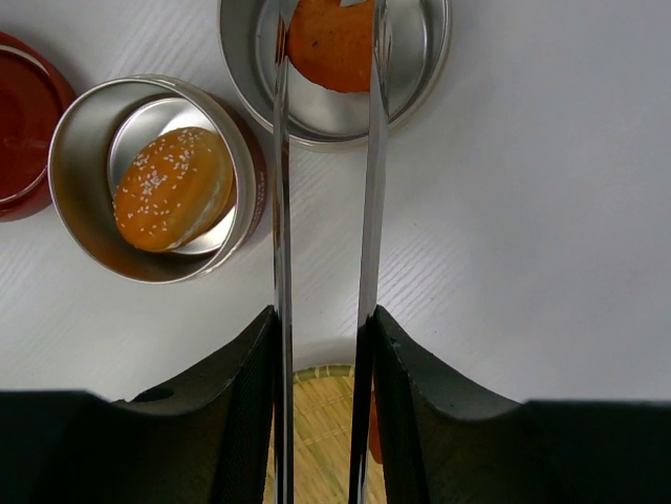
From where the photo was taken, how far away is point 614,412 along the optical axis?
0.110ft

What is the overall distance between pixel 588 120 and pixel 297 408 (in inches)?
10.30

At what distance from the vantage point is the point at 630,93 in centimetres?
23.0

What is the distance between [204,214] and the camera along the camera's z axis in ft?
0.774

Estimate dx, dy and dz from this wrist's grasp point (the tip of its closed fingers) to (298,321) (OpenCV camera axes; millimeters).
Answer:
(-22, 26, 139)

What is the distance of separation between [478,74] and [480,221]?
8.6cm

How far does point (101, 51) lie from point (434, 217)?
233 millimetres

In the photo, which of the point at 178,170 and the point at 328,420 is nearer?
the point at 178,170

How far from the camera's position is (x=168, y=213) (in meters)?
0.222

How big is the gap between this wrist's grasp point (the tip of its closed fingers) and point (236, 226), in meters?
0.098

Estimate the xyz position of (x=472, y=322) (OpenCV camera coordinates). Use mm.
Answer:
(92, 45, 274)

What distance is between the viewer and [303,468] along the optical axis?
30.8 cm

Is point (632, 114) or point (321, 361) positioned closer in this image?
point (632, 114)

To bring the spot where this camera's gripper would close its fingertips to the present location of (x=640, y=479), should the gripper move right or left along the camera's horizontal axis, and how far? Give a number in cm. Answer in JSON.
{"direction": "right", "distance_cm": 2.6}

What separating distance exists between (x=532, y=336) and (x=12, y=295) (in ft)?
1.240

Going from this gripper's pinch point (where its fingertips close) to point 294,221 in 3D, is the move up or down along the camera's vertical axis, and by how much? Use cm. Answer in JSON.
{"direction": "up", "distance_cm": 4.3}

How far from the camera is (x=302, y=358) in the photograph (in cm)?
29.4

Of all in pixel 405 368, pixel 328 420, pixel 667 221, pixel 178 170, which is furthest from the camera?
pixel 328 420

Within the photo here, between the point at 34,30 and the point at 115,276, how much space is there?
0.163 metres

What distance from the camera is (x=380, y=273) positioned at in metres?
0.272

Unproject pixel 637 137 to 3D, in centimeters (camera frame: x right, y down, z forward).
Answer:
(17.6, -6.9, 23.5)

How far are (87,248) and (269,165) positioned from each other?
117mm

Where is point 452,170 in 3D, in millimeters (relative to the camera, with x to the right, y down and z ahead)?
(72, -52, 251)

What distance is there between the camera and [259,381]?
0.284 ft

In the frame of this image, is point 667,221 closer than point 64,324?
Yes

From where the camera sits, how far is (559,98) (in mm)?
234

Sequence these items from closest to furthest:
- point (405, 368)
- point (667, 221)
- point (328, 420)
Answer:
point (405, 368) → point (667, 221) → point (328, 420)
